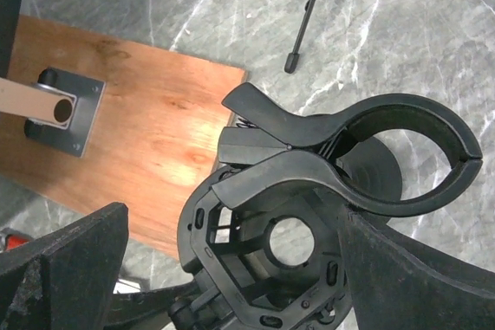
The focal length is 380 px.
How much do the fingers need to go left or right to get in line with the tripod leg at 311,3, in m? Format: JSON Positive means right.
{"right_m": 0.069}
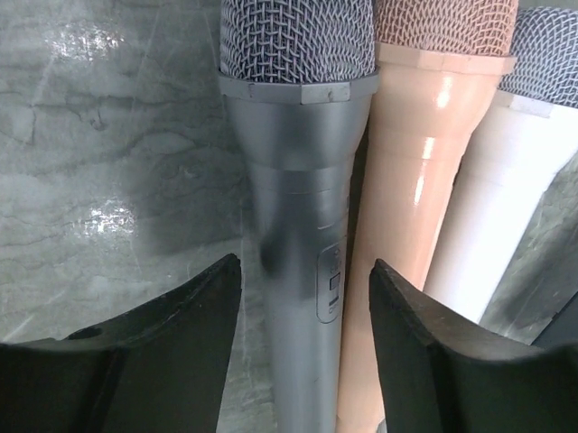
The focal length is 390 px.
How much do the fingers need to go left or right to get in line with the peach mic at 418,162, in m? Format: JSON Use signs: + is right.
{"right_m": 0.039}
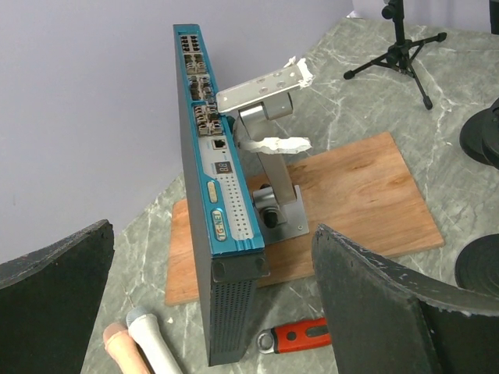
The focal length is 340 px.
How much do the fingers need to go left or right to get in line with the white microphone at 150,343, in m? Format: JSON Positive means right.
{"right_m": -0.113}
